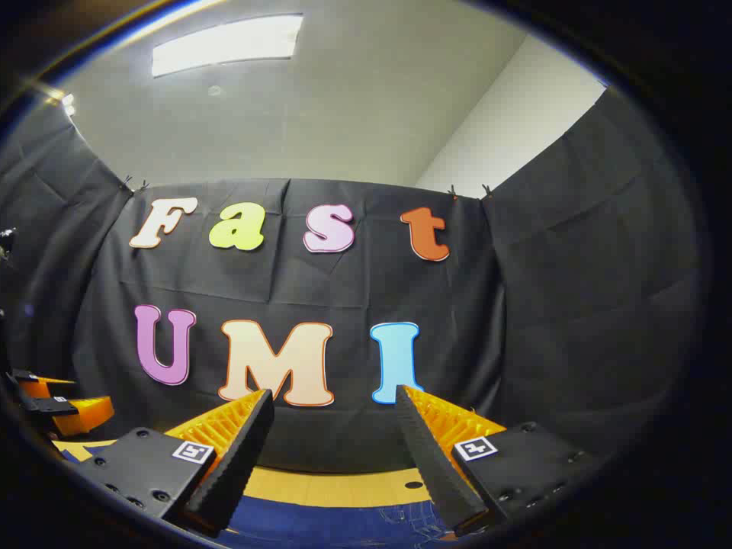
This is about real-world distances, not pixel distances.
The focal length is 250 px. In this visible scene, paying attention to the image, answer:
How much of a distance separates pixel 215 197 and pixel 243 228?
303mm

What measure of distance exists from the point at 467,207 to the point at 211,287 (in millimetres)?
1344

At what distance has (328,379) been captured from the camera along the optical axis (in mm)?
695

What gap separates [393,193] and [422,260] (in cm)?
46.0

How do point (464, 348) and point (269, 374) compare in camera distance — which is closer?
point (269, 374)

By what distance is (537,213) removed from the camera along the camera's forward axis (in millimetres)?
890

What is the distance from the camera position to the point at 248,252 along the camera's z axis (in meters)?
0.851

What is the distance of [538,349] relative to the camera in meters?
0.749

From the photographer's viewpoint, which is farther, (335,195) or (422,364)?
(335,195)

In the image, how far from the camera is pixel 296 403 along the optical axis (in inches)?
24.89

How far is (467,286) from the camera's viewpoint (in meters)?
0.982

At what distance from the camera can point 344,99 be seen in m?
1.524

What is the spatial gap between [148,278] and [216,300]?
34.9cm

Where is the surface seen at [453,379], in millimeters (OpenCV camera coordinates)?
(331, 428, 783)

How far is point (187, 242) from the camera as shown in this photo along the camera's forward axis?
801 mm

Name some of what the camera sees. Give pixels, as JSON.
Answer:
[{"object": "jeans", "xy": [336, 527]}]

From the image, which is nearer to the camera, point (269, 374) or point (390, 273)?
point (269, 374)

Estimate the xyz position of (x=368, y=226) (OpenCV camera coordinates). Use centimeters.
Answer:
(1.4, -23.7, 103.9)
